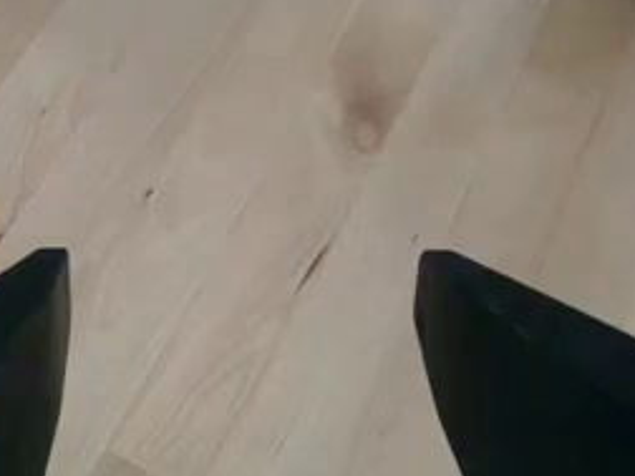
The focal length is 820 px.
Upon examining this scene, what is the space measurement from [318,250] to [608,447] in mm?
343

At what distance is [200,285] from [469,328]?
0.310 meters

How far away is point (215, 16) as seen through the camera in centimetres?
44.1

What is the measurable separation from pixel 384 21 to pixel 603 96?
0.126 meters

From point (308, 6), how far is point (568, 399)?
1.330ft

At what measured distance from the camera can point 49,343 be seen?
9.2 centimetres

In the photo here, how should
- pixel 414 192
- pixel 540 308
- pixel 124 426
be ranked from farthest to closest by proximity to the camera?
pixel 414 192 → pixel 124 426 → pixel 540 308

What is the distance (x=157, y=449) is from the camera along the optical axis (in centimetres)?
36.9

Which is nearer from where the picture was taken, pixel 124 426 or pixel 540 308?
pixel 540 308

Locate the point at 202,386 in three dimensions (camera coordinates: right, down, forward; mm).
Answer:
(-54, 69, 382)

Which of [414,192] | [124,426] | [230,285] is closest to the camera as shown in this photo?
[124,426]

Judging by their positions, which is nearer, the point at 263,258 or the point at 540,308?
the point at 540,308

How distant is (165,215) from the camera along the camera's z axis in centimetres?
40.2

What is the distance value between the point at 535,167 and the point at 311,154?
119 millimetres

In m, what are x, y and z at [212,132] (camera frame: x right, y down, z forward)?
(-0.055, -0.055, 0.421)

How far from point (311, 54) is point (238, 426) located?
0.661 ft

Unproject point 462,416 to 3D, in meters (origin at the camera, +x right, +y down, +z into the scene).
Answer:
(0.016, 0.020, 0.099)

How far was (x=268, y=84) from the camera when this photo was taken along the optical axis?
17.15 inches

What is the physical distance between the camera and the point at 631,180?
466mm

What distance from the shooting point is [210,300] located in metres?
0.394

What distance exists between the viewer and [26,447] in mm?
86

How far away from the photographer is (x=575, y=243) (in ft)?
1.467
